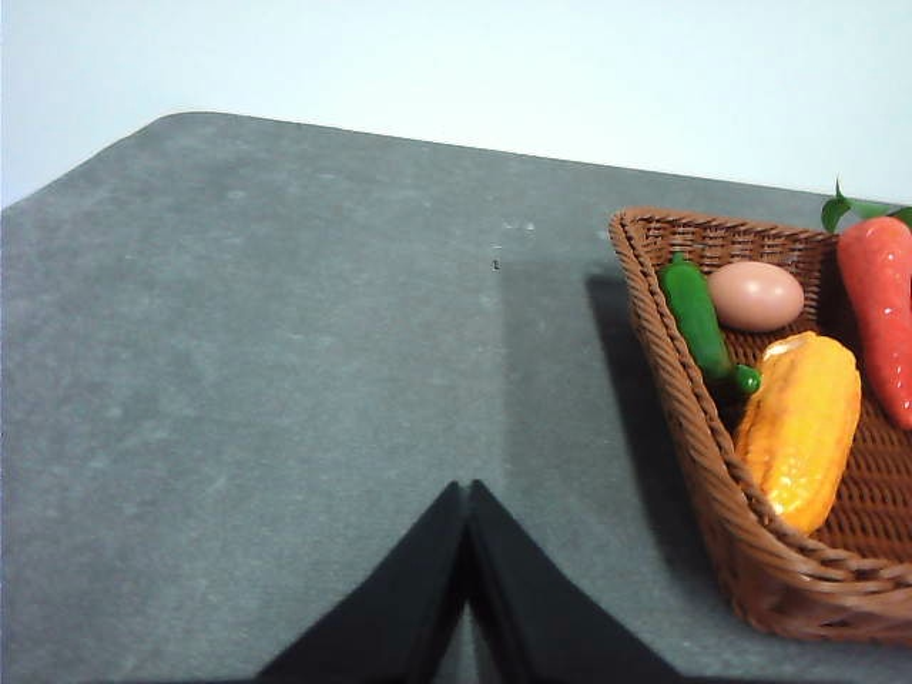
In the picture, is moving to the egg at (755, 295) from the centre a move towards or away from the right edge?
Answer:
Towards
If the picture were mirrored top-to-bottom, would the egg at (755, 295) then sit nearer the bottom edge than the orange-yellow corn at (801, 429)?
Answer:
Yes
In a left-right flipped copy of this image, is the egg at (755, 295) to the left or right of the gripper?
Answer:
Left
Swinging the camera left or right: which one points it more at the orange-yellow corn at (801, 429)?
Answer:
Right
